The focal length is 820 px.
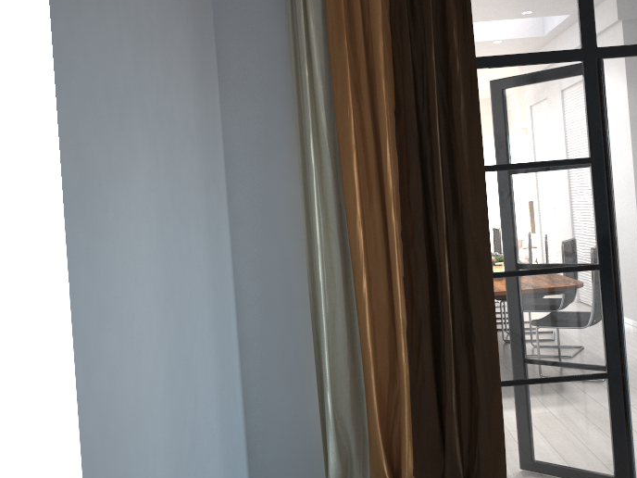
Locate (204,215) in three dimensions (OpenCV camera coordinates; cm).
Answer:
(-42, -9, 306)

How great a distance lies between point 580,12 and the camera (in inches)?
152

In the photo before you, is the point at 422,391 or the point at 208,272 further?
the point at 422,391

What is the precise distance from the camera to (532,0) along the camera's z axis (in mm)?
3877

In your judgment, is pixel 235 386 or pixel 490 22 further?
pixel 490 22

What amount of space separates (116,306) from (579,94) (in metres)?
2.81

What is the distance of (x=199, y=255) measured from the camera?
9.52 ft

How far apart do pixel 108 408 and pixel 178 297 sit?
793 mm

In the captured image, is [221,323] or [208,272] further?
[221,323]

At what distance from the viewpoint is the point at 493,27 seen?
389cm

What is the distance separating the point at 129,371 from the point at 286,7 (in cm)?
228

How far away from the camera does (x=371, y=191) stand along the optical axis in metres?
3.64

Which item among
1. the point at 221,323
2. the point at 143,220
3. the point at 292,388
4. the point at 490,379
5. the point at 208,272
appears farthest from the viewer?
the point at 292,388

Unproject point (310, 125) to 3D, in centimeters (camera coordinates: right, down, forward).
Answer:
(-3, -50, 362)

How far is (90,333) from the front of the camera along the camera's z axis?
1.62m

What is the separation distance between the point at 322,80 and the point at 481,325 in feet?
4.22

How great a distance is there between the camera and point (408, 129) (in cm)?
361

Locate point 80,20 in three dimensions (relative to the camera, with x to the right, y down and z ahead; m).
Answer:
(-0.49, -0.45, 1.69)

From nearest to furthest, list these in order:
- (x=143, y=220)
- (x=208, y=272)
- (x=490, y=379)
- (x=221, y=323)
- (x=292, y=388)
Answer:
(x=143, y=220), (x=208, y=272), (x=221, y=323), (x=490, y=379), (x=292, y=388)

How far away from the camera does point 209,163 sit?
328 cm

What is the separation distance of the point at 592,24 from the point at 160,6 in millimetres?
2266

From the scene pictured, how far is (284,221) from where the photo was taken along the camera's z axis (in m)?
3.74

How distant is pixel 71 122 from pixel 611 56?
9.94 feet
